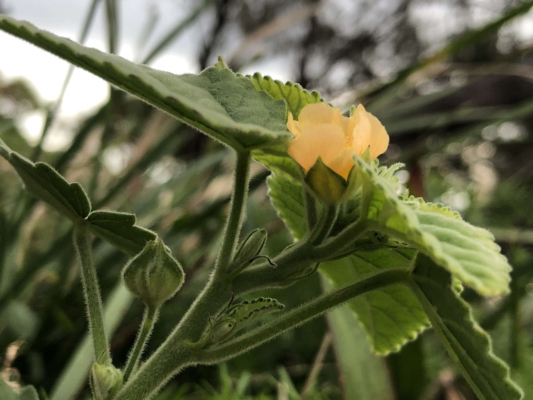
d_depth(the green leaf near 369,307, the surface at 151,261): 2.2cm
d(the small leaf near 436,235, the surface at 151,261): 3.2cm
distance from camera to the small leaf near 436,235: 6.3cm
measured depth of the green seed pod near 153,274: 7.1cm
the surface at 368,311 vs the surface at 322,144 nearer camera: the surface at 322,144
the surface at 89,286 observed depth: 7.6cm
